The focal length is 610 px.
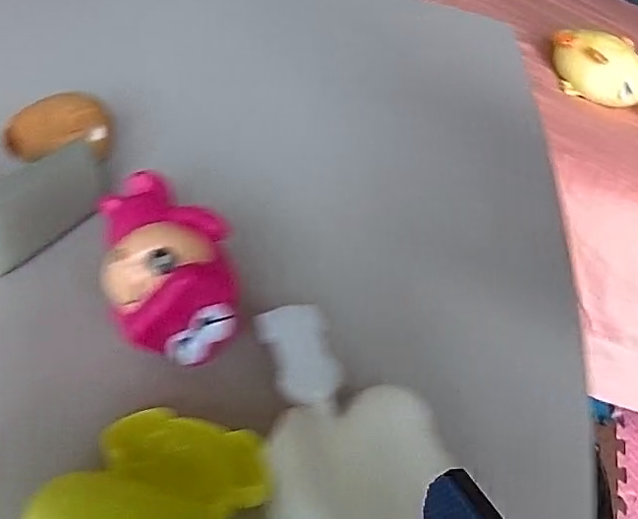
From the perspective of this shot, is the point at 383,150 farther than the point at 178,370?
Yes

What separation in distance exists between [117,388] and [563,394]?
0.156 metres

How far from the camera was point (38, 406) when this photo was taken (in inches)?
6.49

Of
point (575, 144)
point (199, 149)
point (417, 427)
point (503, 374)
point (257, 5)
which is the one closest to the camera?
point (417, 427)

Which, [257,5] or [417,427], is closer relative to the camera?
[417,427]

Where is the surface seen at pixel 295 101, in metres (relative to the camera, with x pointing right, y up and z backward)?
(-0.010, 0.082, -0.308)

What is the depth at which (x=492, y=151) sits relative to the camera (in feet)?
1.013

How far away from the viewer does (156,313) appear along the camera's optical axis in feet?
0.530

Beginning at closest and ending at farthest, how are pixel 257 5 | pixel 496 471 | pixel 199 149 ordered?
1. pixel 496 471
2. pixel 199 149
3. pixel 257 5

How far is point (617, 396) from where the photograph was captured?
42.52 inches

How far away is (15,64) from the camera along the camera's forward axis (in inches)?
12.09

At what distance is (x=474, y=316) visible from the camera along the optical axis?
22.4cm

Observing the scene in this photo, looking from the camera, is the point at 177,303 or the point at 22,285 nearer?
the point at 177,303

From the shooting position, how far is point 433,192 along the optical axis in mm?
273

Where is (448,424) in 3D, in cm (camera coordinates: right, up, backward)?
(4.3, -5.1, -18.9)

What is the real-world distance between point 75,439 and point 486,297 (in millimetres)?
158

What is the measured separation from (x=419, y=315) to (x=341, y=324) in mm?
31

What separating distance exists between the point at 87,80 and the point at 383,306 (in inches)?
7.95

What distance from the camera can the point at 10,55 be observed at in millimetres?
315

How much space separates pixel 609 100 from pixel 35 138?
1074 mm

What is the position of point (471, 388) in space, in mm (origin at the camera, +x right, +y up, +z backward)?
(53, -42, -200)

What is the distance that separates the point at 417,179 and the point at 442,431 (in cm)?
12.8

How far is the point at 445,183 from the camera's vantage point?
27.9 centimetres
